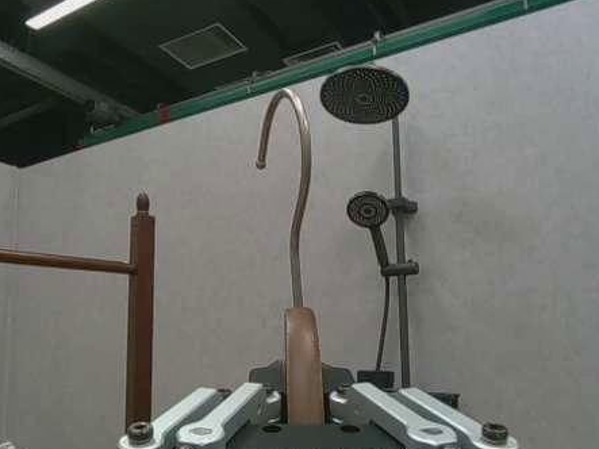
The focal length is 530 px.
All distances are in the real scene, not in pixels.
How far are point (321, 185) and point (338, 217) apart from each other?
12.5 centimetres

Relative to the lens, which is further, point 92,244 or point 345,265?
point 92,244

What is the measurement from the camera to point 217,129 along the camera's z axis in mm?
2092

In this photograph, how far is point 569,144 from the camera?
145.0 cm

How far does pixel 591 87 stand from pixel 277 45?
338.9 centimetres

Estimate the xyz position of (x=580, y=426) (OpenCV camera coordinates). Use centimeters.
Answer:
(68.9, 49.7, 129.7)

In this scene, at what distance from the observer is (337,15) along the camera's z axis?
460.5cm

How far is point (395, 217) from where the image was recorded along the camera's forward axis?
159.4cm

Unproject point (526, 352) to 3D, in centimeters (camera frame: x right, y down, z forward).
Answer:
(59.3, 33.5, 139.2)

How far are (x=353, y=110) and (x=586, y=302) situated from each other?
2.511ft

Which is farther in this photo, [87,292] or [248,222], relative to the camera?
[87,292]

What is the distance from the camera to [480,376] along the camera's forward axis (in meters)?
1.433

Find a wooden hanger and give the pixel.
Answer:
(302,368)

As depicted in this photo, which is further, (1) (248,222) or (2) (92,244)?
(2) (92,244)

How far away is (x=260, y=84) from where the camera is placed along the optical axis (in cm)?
426.5

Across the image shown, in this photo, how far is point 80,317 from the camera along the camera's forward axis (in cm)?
225.5

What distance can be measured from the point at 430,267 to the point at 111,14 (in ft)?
11.728

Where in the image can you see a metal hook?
(306, 173)

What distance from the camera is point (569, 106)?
4.827 ft
